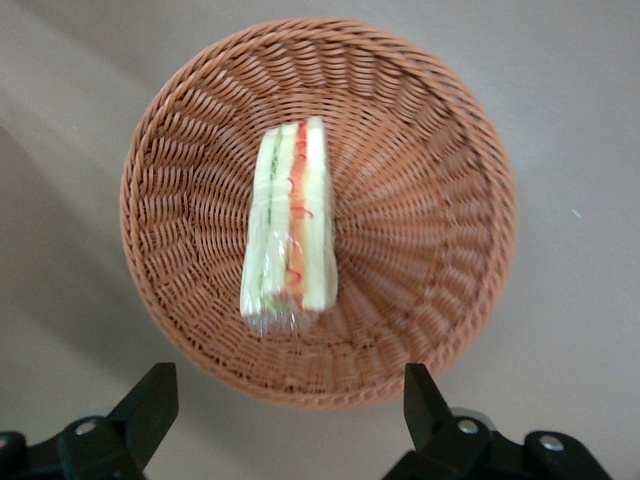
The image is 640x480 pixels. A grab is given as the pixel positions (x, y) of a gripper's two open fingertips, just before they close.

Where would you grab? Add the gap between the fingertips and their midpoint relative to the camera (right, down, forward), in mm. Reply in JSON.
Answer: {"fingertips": [[222, 267], [356, 257]], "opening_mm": 88, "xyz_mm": [-22, 11, 248]}

